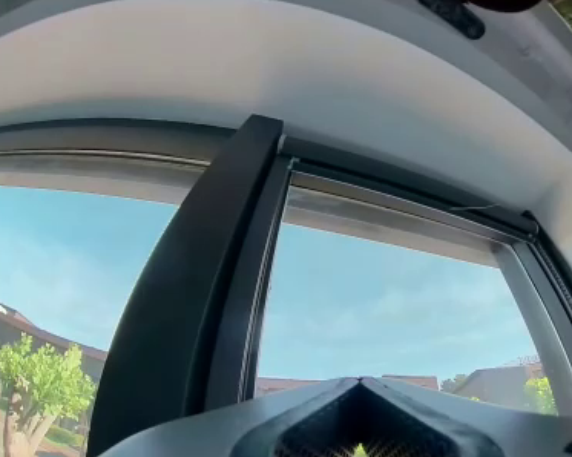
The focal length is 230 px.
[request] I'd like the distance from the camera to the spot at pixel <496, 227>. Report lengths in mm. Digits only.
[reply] 464
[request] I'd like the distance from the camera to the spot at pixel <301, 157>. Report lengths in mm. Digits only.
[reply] 470
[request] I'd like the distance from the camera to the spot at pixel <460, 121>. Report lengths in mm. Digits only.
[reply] 440
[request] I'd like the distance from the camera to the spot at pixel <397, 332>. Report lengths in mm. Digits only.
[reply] 444
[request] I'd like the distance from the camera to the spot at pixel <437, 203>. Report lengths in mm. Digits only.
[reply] 464
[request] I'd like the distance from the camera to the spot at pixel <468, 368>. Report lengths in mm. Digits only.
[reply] 393
